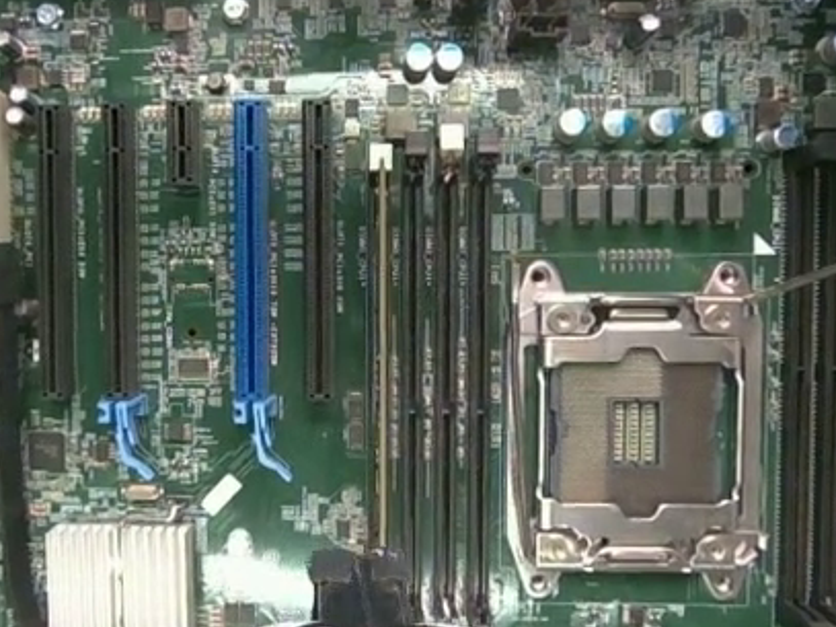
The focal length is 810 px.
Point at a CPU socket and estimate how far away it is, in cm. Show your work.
Pixel: (643, 391)
Edge pixels: (636, 294), (636, 570)
Apparent size = 570 - 294 = 276 px
Physical size ≈ 8.4 cm
Distance from the camera = focal length · physical size / apparent size = 810 · 8.4 / 276 = 24.7 cm
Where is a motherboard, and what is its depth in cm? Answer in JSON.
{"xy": [401, 247], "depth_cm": 24.8}
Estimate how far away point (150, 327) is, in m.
0.255
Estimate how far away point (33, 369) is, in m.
0.258
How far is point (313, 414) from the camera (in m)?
0.253
